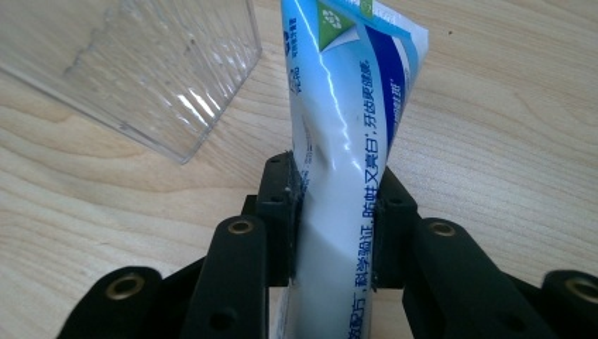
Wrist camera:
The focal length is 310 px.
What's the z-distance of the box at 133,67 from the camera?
9.4 cm

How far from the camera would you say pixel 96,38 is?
7.9 cm

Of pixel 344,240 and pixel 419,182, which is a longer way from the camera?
pixel 419,182

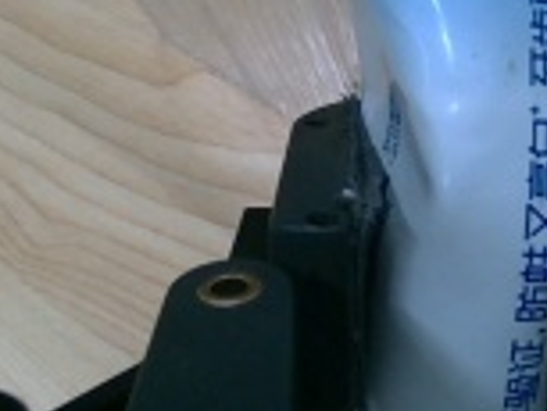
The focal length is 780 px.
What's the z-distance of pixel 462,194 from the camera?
7.5 cm

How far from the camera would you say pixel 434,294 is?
7.9 cm

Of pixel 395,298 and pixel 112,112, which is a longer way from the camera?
pixel 112,112

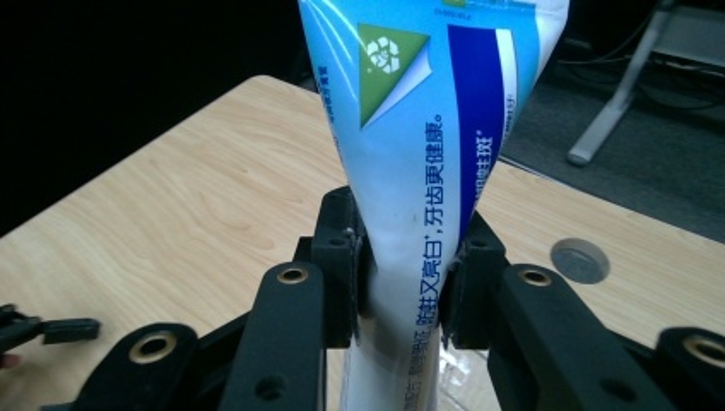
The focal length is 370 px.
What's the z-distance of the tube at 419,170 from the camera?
7.3 cm

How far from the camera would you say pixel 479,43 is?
6.8 cm

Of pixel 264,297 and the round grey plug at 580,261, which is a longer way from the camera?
the round grey plug at 580,261

